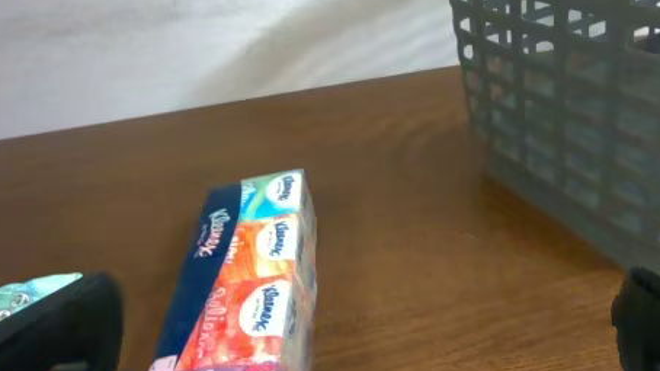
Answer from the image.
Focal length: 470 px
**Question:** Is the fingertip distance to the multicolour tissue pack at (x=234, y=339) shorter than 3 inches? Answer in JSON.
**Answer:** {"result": false}

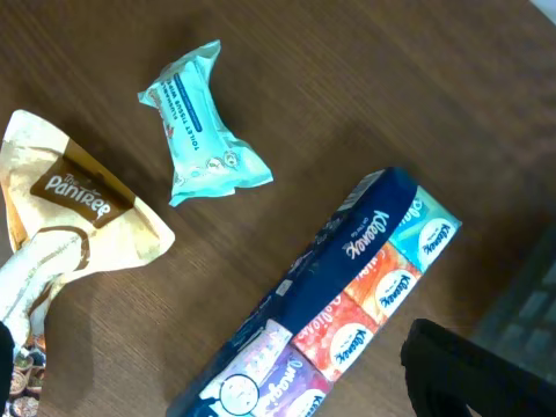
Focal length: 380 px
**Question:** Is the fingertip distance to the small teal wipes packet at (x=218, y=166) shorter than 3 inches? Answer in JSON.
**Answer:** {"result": false}

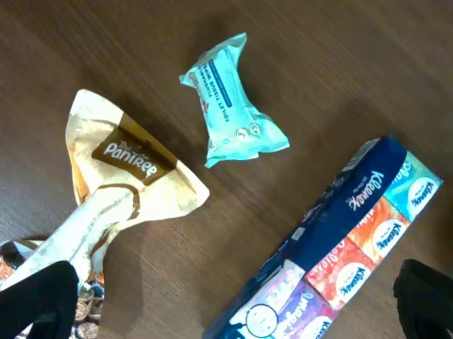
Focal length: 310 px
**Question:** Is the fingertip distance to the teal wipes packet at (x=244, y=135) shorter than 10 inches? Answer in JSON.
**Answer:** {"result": true}

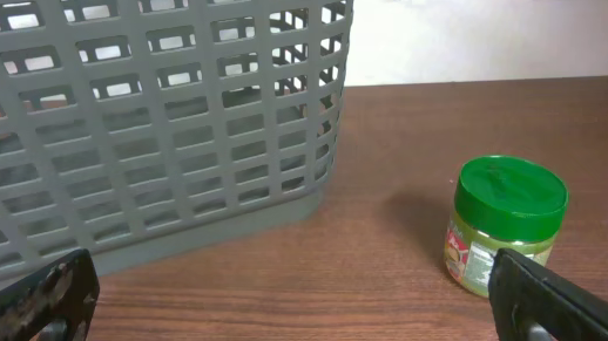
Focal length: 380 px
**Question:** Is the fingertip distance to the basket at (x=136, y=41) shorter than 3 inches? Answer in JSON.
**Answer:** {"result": false}

